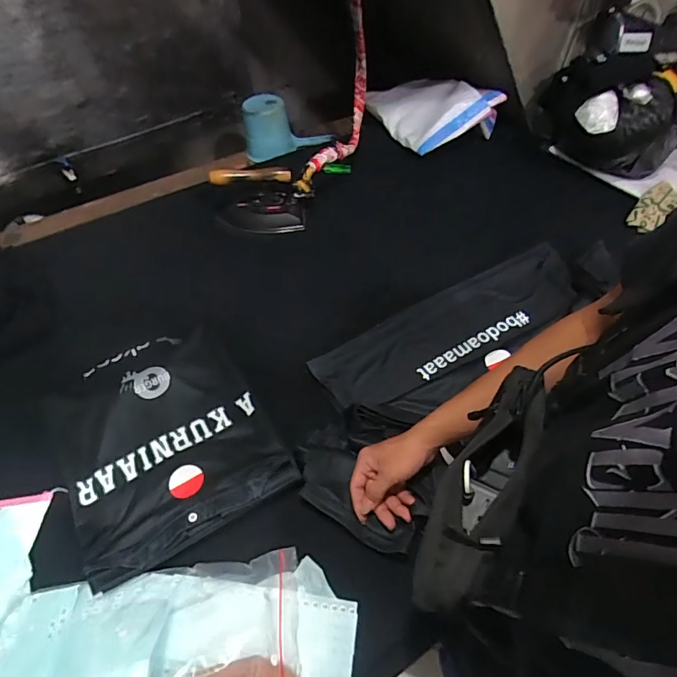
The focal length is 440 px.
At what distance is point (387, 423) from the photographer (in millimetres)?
661

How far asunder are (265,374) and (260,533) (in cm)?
24.3

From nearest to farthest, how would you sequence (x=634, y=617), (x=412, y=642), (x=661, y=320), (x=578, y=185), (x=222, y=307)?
1. (x=634, y=617)
2. (x=661, y=320)
3. (x=412, y=642)
4. (x=222, y=307)
5. (x=578, y=185)

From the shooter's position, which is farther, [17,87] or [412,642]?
[17,87]

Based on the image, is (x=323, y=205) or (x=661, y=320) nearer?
(x=661, y=320)

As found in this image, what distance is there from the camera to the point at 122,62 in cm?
116.9

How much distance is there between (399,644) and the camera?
558mm

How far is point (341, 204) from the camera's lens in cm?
109.8

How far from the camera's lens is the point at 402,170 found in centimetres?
119.1

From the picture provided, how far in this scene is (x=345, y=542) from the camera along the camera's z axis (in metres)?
0.588

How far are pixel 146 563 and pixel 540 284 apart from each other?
811 mm

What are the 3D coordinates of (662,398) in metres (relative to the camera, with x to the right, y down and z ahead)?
(0.183, 0.034, 0.251)

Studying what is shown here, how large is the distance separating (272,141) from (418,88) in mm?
468

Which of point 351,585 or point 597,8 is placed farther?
point 597,8

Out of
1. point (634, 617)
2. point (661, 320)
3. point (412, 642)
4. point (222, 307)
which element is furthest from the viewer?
point (222, 307)

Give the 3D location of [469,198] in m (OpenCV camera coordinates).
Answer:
(0.365, -0.389, 1.235)

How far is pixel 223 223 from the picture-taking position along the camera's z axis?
0.953m

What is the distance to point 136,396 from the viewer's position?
689mm

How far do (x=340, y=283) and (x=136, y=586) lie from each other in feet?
2.450

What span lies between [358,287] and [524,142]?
619mm

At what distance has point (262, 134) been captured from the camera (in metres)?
1.197

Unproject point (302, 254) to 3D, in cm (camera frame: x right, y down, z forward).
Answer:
(-8.5, -19.8, 104.0)

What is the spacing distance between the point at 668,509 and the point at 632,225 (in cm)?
96.5
